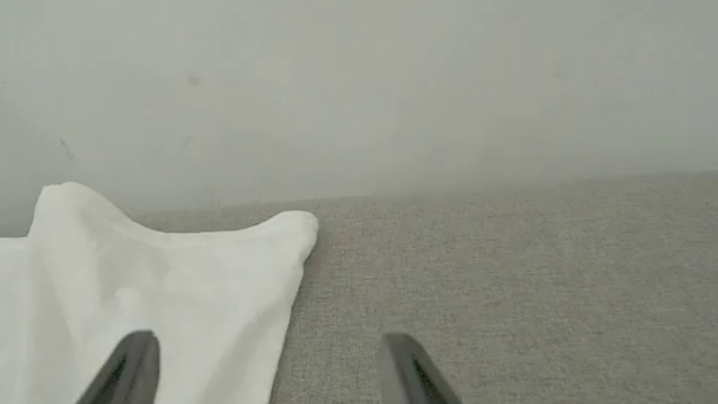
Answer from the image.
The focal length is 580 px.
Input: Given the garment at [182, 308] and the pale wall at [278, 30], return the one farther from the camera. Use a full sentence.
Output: As for the garment at [182, 308] and the pale wall at [278, 30], the farther away is the pale wall.
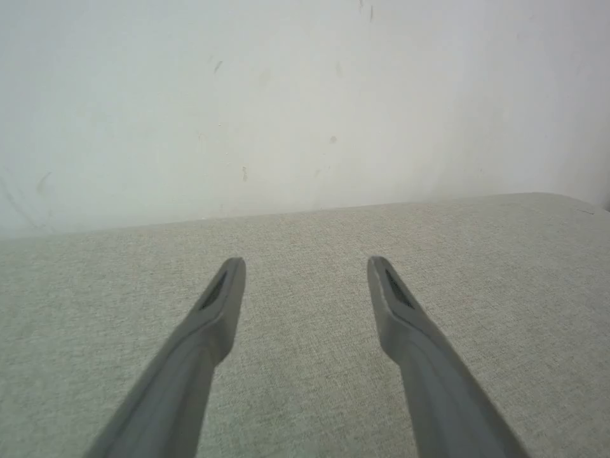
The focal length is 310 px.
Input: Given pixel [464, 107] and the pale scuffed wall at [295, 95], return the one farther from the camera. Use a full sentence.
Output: As for pixel [464, 107] and the pale scuffed wall at [295, 95], the farther away is pixel [464, 107].
